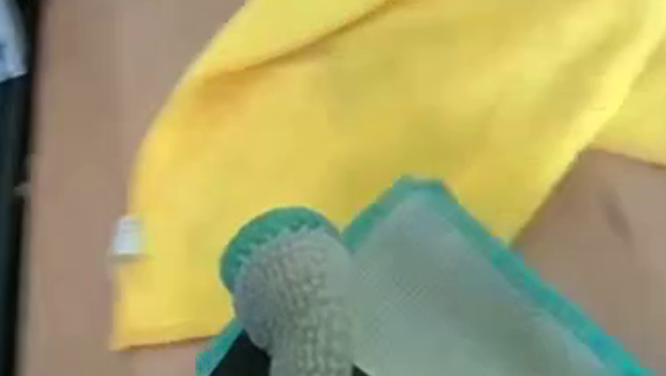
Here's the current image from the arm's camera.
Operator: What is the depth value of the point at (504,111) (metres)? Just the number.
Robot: 0.294
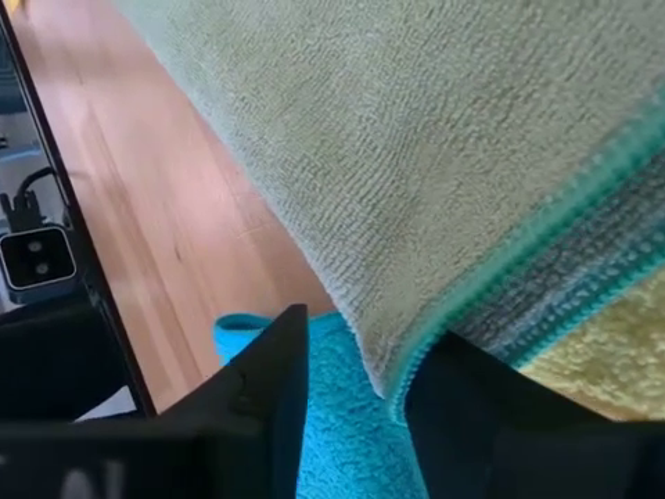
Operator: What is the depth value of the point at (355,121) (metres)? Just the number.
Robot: 0.112
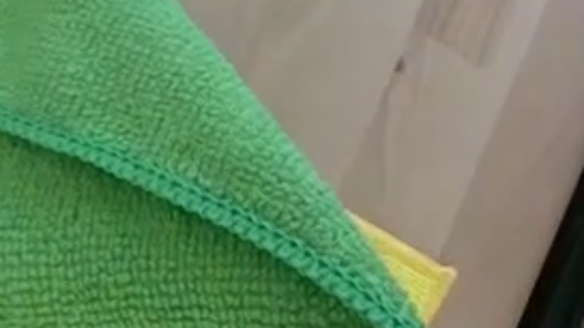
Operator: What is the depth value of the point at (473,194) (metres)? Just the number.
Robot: 0.264
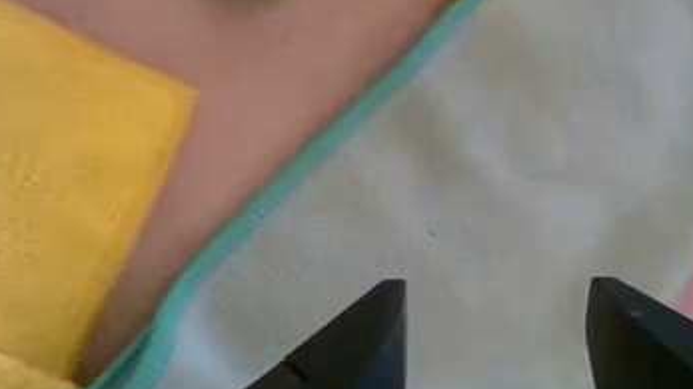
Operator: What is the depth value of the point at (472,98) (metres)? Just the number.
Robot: 0.252
